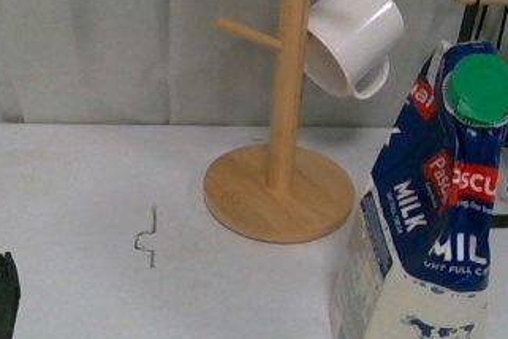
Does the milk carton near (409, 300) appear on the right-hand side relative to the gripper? Yep.
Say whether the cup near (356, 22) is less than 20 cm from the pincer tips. Nope.
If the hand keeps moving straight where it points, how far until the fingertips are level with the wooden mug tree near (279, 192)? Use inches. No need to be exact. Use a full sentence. Ignoring sideways offset, the wooden mug tree near (279, 192) is ahead of the fingertips along the gripper's axis by 14 in.
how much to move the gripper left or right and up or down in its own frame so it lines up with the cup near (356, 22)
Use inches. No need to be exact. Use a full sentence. To center the cup near (356, 22) on the tool axis, the gripper moves 4 in to the right and 4 in down.
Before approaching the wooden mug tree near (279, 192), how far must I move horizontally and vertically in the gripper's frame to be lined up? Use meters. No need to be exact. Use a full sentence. Aligning the claw with the wooden mug tree near (279, 192) in gripper coordinates takes 0.05 m to the right and 0.24 m down.
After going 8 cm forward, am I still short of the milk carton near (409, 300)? Yep.
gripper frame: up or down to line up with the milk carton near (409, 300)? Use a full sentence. For pointing at the milk carton near (409, 300), the required vertical shift in the gripper frame is down.
